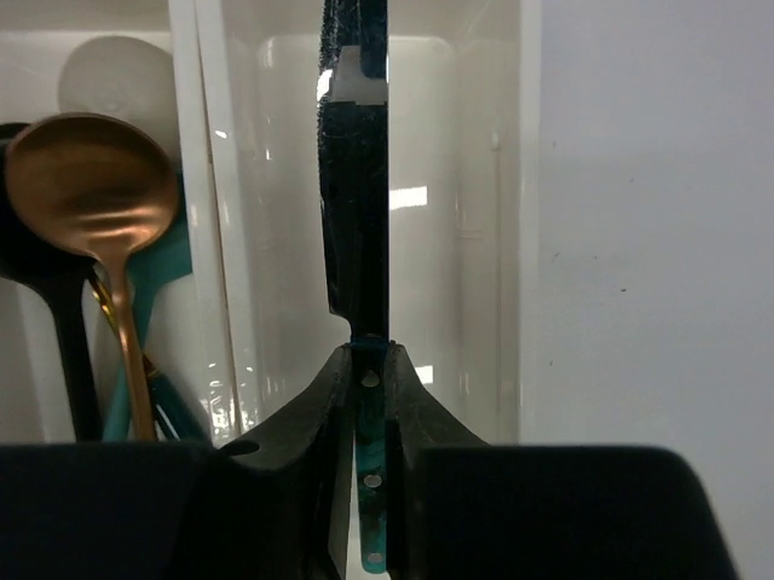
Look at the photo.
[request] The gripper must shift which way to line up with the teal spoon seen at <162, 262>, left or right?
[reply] left
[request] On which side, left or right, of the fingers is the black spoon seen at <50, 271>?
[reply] left
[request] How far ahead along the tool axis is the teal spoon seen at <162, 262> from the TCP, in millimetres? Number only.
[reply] 42
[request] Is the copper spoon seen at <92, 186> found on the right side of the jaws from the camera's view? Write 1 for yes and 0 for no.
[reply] 0
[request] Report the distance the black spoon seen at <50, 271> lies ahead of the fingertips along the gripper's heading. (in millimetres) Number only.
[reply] 28
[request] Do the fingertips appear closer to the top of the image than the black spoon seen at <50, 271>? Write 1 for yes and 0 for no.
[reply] 0
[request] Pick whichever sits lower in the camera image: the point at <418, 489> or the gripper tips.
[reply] the point at <418, 489>
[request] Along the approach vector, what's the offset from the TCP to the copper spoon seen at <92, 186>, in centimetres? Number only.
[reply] 4.2
